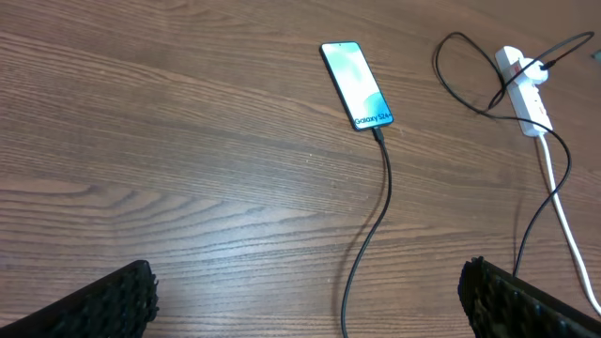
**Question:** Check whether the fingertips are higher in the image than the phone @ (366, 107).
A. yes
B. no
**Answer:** B

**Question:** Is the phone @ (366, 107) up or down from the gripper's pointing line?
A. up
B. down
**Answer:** B

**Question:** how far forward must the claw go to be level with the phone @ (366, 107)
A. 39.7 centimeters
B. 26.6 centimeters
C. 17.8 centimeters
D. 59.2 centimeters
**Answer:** A

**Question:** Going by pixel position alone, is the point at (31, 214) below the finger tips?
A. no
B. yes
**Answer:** A

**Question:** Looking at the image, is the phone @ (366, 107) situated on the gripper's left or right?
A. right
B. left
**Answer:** A

